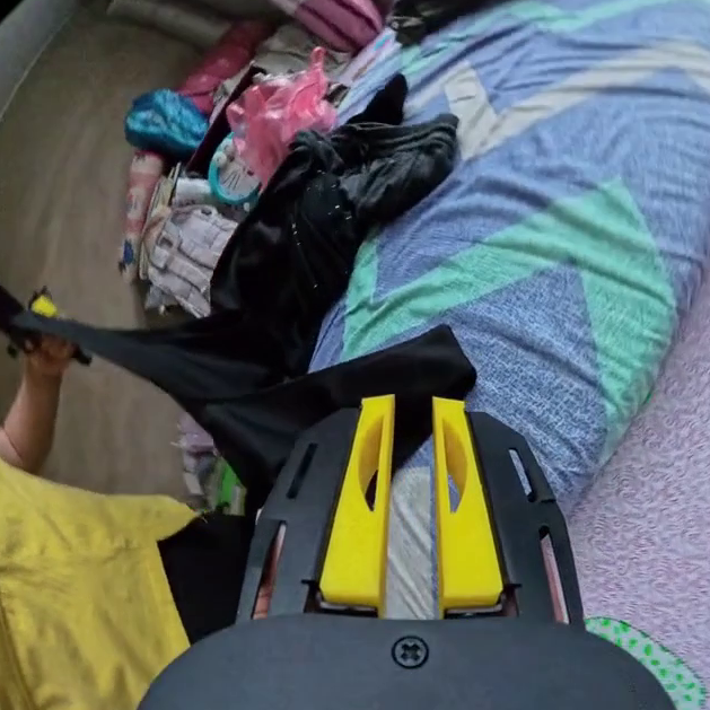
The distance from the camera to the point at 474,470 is 7.9 centimetres.
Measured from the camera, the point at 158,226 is 119.7 centimetres away.
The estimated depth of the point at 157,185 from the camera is 156.8 centimetres.
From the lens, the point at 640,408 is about 17.8 centimetres away.
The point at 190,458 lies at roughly 269.0 centimetres from the camera.
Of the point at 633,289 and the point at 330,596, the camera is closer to the point at 330,596.
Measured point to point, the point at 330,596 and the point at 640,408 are 25.8 centimetres apart.
